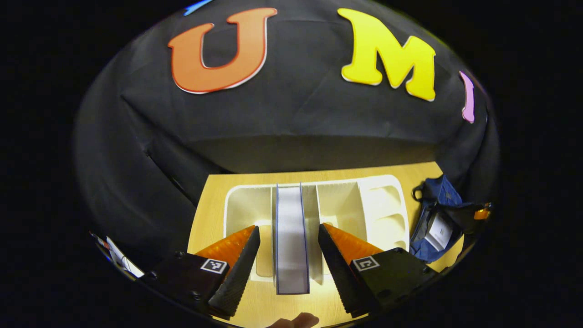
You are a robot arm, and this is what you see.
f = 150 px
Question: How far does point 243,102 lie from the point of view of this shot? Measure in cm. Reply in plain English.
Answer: Point 243,102 appears at a camera distance of 28.4cm.

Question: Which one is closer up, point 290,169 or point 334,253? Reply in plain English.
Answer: Checking point 290,169 against point 334,253, the one with less depth is point 334,253.

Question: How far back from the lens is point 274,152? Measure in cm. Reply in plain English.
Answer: In this image, the depth of point 274,152 is roughly 40.7cm.

